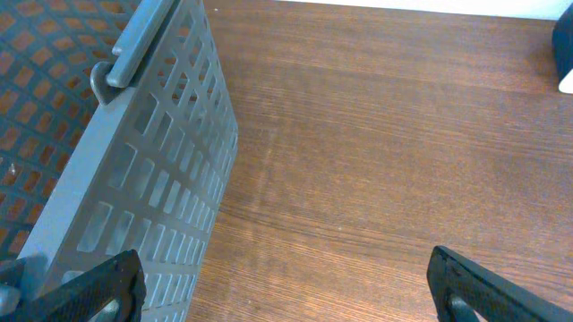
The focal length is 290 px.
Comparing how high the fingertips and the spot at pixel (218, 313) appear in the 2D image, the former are higher.
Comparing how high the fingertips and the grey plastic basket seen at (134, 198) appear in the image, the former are lower.
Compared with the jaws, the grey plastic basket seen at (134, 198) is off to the left.
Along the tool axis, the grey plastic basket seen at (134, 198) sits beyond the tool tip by 9 cm.
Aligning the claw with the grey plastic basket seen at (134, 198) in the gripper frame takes 10 cm to the left and 3 cm down.
